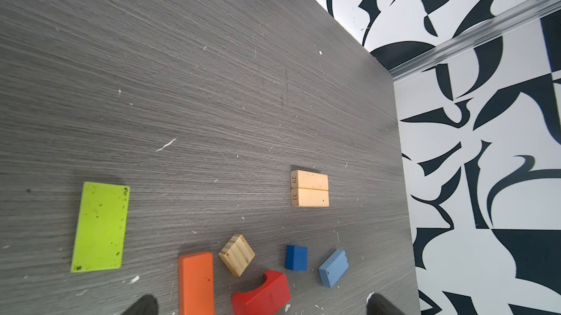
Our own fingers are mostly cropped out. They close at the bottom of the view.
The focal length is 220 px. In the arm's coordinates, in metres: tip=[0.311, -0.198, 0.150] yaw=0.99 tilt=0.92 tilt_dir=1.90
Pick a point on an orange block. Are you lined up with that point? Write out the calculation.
Orange block: at (196, 301)
Spot straight below the gripper: (161, 270)
Offset right in the image: about 0.029 m
Offset up in the image: about -0.026 m
Image right, in the arm's axes = (cos(yaw), sin(yaw)) = (cos(0.99), sin(0.99)) = (0.549, 0.836)
Image up, in the arm's axes = (-sin(yaw), cos(yaw)) = (-0.836, 0.549)
Move = offset right * image right + offset up * image up = 0.029 * (0.549, 0.836) + (-0.026) * (-0.836, 0.549) = (0.038, 0.010) m
Goal = tip + move = (0.311, -0.198) + (0.038, 0.010) = (0.349, -0.188) m
Length of the move = sqrt(0.038^2 + 0.010^2) = 0.039 m
Lined up (within 0.02 m)? 0.039 >= 0.02, so no
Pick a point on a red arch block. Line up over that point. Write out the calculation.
Red arch block: at (256, 303)
Spot straight below the gripper: (161, 270)
Offset right in the image: about 0.089 m
Offset up in the image: about -0.036 m
Image right, in the arm's axes = (cos(yaw), sin(yaw)) = (cos(0.99), sin(0.99)) = (0.549, 0.836)
Image up, in the arm's axes = (-sin(yaw), cos(yaw)) = (-0.836, 0.549)
Move = offset right * image right + offset up * image up = 0.089 * (0.549, 0.836) + (-0.036) * (-0.836, 0.549) = (0.079, 0.055) m
Goal = tip + move = (0.311, -0.198) + (0.079, 0.055) = (0.390, -0.143) m
Length of the move = sqrt(0.079^2 + 0.055^2) = 0.096 m
Lined up already (within 0.02 m)? 0.096 >= 0.02, so no
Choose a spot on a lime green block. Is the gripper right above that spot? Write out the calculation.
Lime green block: at (102, 222)
Spot straight below the gripper: (161, 270)
Offset right in the image: about -0.051 m
Offset up in the image: about 0.039 m
Image right, in the arm's axes = (cos(yaw), sin(yaw)) = (cos(0.99), sin(0.99)) = (0.549, 0.836)
Image up, in the arm's axes = (-sin(yaw), cos(yaw)) = (-0.836, 0.549)
Move = offset right * image right + offset up * image up = -0.051 * (0.549, 0.836) + 0.039 * (-0.836, 0.549) = (-0.061, -0.021) m
Goal = tip + move = (0.311, -0.198) + (-0.061, -0.021) = (0.250, -0.219) m
Length of the move = sqrt((-0.061)^2 + (-0.021)^2) = 0.065 m
Lined up (within 0.02 m)? 0.065 >= 0.02, so no
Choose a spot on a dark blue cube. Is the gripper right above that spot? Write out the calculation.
Dark blue cube: at (295, 251)
Spot straight below the gripper: (161, 270)
Offset right in the image: about 0.165 m
Offset up in the image: about 0.009 m
Image right, in the arm's axes = (cos(yaw), sin(yaw)) = (cos(0.99), sin(0.99)) = (0.549, 0.836)
Image up, in the arm's axes = (-sin(yaw), cos(yaw)) = (-0.836, 0.549)
Move = offset right * image right + offset up * image up = 0.165 * (0.549, 0.836) + 0.009 * (-0.836, 0.549) = (0.083, 0.143) m
Goal = tip + move = (0.311, -0.198) + (0.083, 0.143) = (0.394, -0.055) m
Length of the move = sqrt(0.083^2 + 0.143^2) = 0.165 m
Lined up (within 0.02 m)? 0.165 >= 0.02, so no
